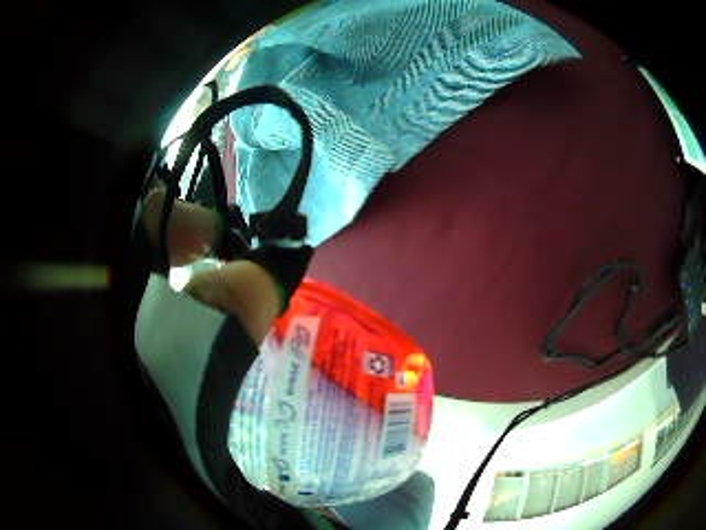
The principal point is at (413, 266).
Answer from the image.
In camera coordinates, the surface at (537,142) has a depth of 0.07 metres.
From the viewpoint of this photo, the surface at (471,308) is 0.16 metres away.
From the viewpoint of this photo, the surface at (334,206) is 0.14 metres away.
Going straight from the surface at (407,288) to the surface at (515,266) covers 0.10 metres.
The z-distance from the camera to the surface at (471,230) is 0.12 metres.
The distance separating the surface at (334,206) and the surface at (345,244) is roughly 0.05 metres.
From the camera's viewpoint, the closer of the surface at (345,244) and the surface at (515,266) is the surface at (515,266).
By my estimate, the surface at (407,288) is 0.18 metres from the camera.
